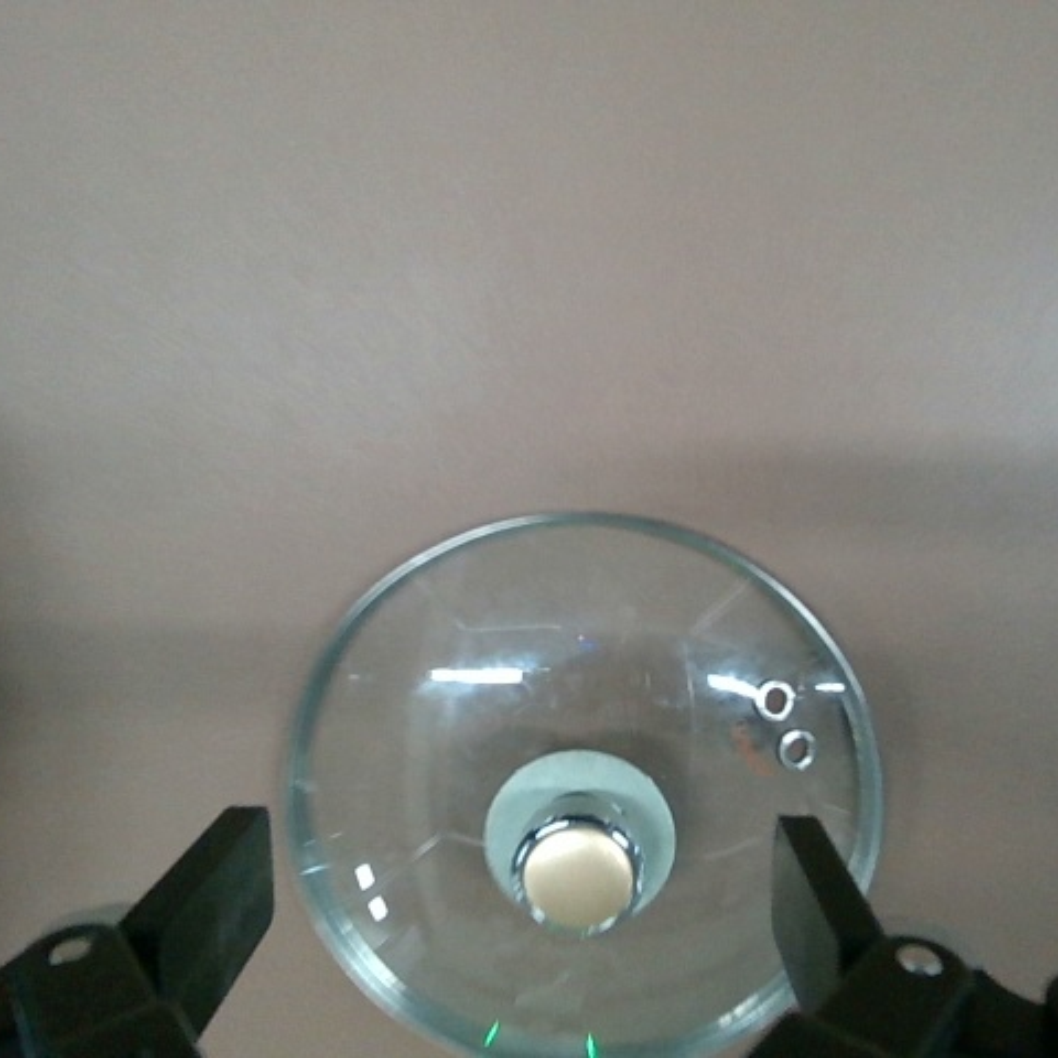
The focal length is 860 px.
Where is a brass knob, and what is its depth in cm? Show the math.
Pixel: (583, 867)
Endpoints: (519, 871), (635, 883)
Span in pixels = √((635 − 519)² + (883 − 871)²) = 117 px
Actual span ≈ 3.9 cm
Distance = focal length × actual span / span in pixels = 860 × 3.9 / 117 = 28.7 cm
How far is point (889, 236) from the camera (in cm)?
31.2
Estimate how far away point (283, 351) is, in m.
0.322
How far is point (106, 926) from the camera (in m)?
0.110
